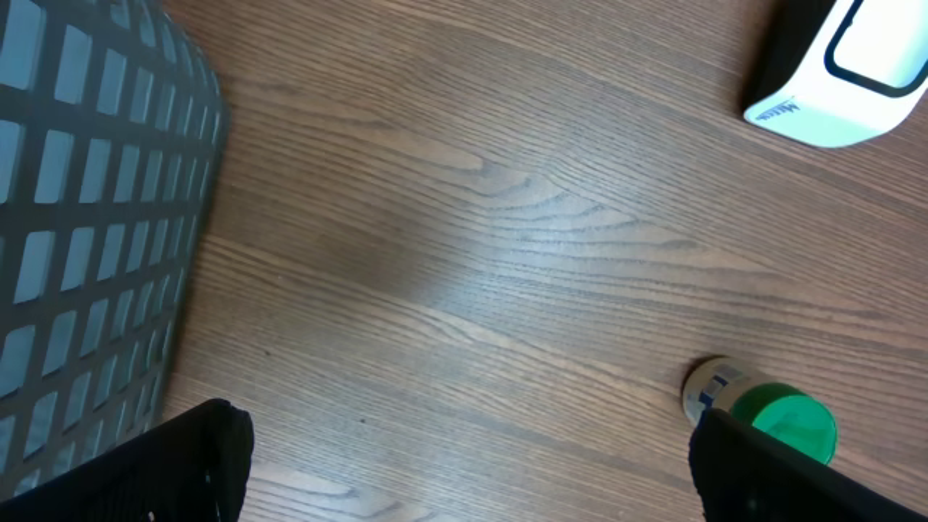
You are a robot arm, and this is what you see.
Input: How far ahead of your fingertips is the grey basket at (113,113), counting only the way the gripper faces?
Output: 12.3 cm
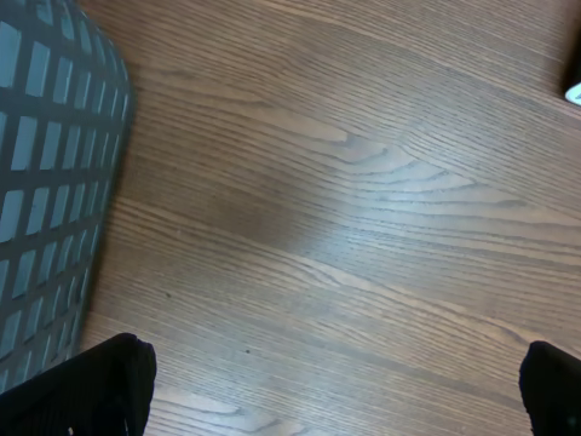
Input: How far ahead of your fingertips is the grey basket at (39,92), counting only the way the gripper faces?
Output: 12.4 cm
